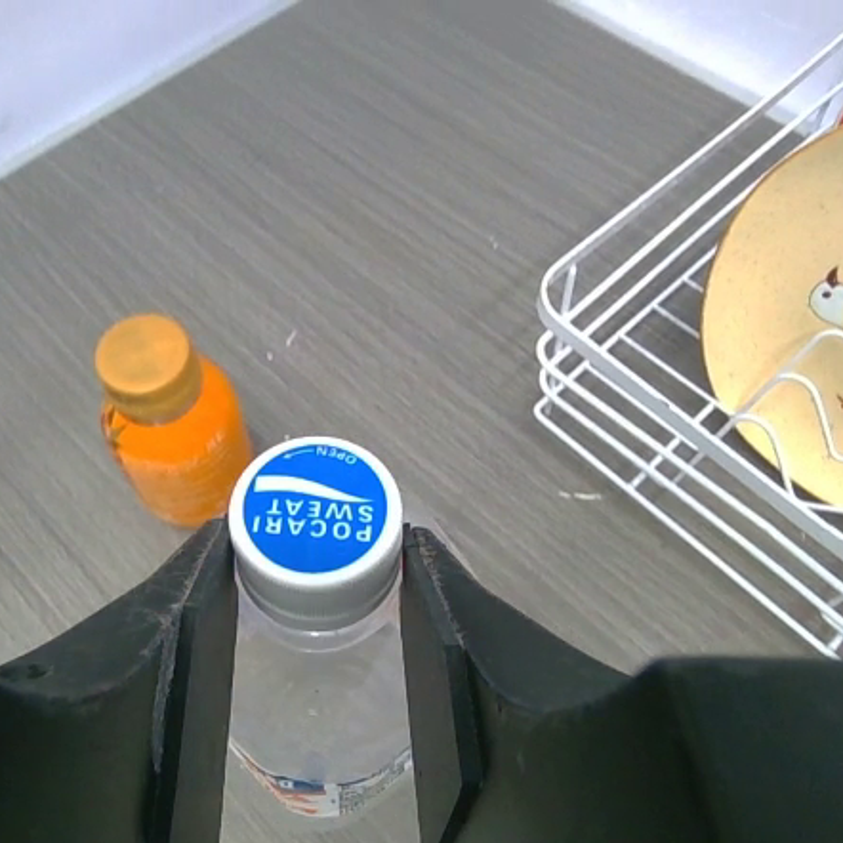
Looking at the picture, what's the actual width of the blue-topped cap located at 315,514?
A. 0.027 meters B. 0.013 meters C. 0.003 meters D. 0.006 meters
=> A
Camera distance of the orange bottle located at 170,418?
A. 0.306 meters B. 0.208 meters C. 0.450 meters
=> A
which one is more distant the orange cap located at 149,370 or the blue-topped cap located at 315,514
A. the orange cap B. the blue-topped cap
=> A
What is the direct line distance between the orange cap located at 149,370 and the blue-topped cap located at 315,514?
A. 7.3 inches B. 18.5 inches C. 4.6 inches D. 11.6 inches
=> A
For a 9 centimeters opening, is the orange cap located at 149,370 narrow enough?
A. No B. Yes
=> B
